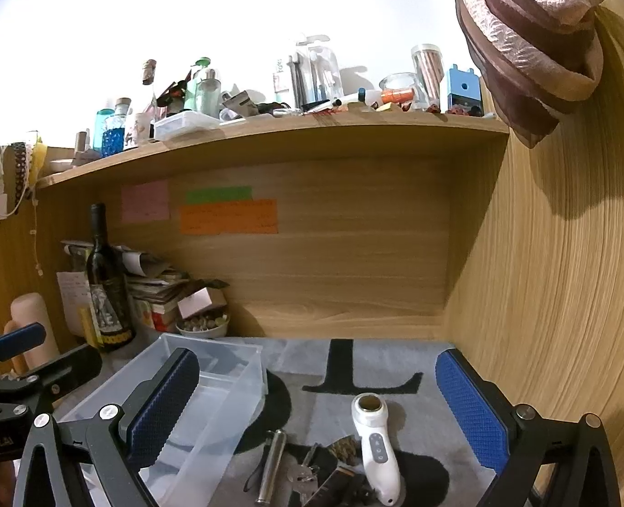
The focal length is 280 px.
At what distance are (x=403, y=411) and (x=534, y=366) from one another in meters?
0.176

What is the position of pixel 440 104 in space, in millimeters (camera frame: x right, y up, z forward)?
(182, 218, 333)

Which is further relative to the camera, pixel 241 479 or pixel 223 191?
pixel 223 191

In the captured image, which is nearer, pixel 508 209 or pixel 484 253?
pixel 508 209

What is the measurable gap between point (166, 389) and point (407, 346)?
0.420m

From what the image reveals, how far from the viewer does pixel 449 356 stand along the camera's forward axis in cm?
9.2

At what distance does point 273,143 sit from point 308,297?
0.981 ft

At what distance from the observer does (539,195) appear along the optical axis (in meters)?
0.198

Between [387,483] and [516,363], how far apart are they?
0.181 metres

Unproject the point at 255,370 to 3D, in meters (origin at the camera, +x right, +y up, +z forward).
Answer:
(-0.070, -0.144, 0.322)

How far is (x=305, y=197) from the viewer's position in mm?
498

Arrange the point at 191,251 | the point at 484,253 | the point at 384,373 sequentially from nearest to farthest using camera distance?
the point at 484,253 → the point at 384,373 → the point at 191,251

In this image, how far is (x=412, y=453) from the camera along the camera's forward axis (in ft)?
0.753

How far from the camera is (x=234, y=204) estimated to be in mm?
517

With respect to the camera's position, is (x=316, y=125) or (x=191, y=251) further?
(x=191, y=251)

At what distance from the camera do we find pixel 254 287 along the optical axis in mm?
541

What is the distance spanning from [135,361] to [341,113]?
0.380 m

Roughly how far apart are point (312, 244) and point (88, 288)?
44.8 centimetres

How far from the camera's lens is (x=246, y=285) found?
0.542 meters

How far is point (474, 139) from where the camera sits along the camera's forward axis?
28.3 cm

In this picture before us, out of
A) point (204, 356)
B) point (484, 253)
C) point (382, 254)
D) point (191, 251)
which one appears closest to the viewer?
point (484, 253)

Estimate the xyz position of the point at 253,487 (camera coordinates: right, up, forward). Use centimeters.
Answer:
(-5.8, -22.3, 19.6)

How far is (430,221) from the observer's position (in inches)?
18.63
